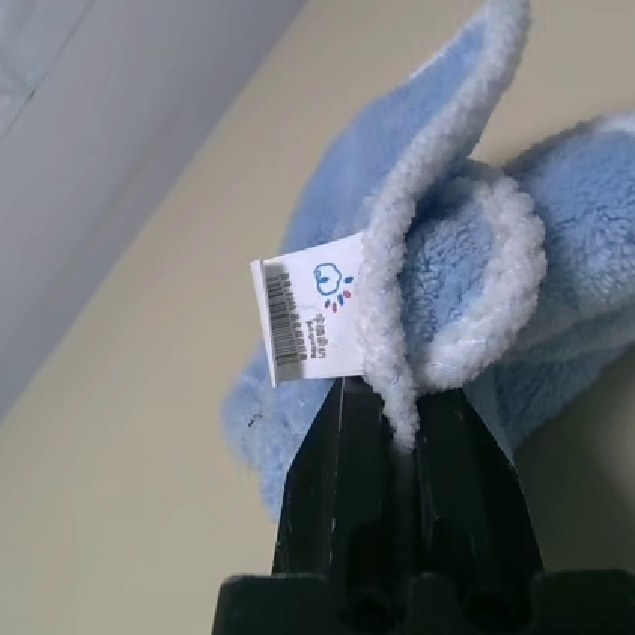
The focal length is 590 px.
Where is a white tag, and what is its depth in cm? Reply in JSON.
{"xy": [312, 312], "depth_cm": 11.5}
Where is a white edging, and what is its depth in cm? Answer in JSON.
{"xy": [401, 358], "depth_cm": 9.8}
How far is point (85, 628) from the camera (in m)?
0.294
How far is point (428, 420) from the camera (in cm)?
9.4
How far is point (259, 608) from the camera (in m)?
0.063
